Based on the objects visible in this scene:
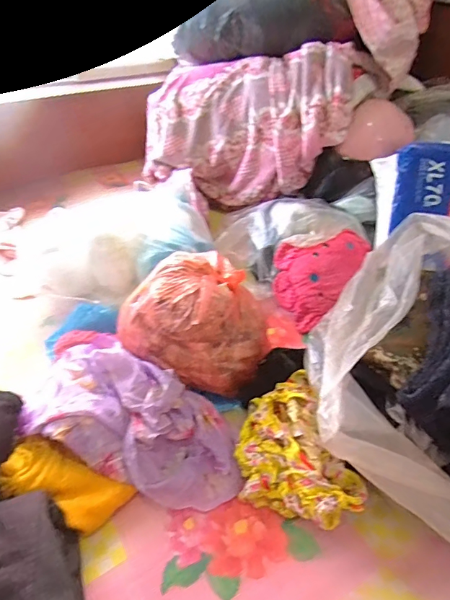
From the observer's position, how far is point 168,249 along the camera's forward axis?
3.211ft

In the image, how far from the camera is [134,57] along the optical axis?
177.9 centimetres

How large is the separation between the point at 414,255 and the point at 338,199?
1.849ft

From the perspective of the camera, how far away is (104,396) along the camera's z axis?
751mm

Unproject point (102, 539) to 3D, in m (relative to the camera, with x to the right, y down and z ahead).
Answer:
(-0.196, 0.383, 0.654)

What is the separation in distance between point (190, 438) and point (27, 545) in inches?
11.39

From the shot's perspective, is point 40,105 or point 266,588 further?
point 40,105

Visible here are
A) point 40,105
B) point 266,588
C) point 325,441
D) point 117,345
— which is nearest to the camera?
point 325,441

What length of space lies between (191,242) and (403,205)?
0.542 m

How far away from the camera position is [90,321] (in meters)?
0.918

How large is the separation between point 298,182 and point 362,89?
0.316 meters

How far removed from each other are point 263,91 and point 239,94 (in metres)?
0.084

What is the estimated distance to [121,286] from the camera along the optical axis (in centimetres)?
97.1

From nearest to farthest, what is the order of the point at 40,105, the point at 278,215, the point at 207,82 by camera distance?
the point at 278,215, the point at 207,82, the point at 40,105

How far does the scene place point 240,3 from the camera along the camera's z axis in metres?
1.174

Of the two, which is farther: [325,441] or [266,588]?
[266,588]

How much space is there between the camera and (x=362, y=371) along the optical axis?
2.096 feet

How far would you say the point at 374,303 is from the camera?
2.266ft

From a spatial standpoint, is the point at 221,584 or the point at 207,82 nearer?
the point at 221,584

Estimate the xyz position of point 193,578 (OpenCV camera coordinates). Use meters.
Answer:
(-0.047, 0.418, 0.614)

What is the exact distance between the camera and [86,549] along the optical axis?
642 millimetres

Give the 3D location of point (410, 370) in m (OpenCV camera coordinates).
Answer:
(0.266, 0.101, 0.586)

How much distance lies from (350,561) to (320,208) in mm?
861
